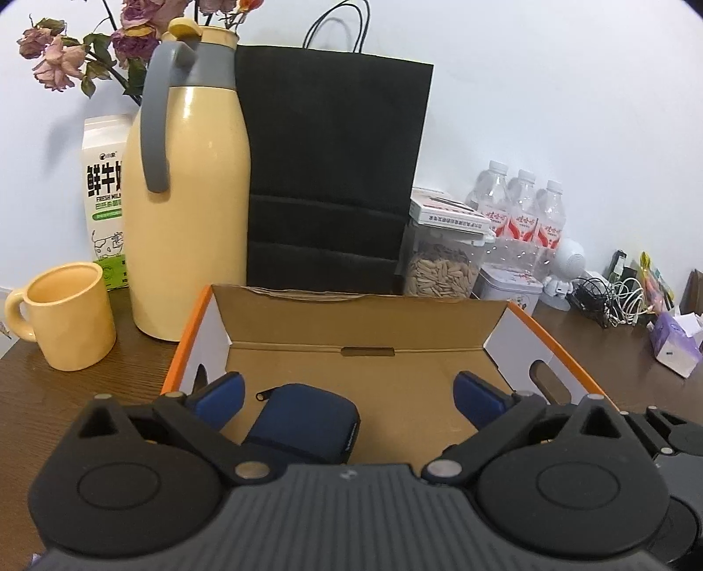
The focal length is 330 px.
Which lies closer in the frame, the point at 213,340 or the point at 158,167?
the point at 158,167

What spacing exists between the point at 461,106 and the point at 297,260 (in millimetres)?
358

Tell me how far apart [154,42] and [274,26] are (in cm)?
21.9

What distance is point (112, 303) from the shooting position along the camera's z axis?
1.120ft

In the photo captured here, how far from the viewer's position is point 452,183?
0.507 metres

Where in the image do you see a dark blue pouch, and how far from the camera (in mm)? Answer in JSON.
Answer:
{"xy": [303, 424], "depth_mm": 210}

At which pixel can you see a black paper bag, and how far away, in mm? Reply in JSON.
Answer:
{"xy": [330, 176], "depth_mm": 386}

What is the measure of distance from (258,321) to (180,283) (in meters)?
0.084

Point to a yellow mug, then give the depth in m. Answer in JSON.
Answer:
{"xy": [68, 316], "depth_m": 0.212}

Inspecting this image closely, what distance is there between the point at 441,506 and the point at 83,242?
72.2 cm

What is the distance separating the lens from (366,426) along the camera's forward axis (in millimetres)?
256

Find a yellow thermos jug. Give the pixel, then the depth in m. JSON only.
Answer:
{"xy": [189, 198], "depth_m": 0.249}

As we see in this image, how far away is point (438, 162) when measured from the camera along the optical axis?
489mm

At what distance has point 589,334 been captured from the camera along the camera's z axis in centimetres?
46.7

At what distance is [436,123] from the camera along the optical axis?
458mm

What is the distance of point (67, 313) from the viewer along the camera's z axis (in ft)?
0.687

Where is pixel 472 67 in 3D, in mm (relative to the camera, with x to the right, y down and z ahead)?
(199, -365, 412)

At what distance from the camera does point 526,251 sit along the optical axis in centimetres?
50.8

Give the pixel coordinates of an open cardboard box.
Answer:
(567,352)

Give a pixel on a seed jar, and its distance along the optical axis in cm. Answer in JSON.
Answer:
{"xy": [444, 268], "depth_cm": 42.8}

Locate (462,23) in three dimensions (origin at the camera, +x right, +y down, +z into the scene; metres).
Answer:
(0.184, -0.437, 0.372)

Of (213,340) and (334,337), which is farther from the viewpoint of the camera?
(334,337)

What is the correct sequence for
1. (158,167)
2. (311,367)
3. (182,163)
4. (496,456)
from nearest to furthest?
(496,456)
(158,167)
(182,163)
(311,367)
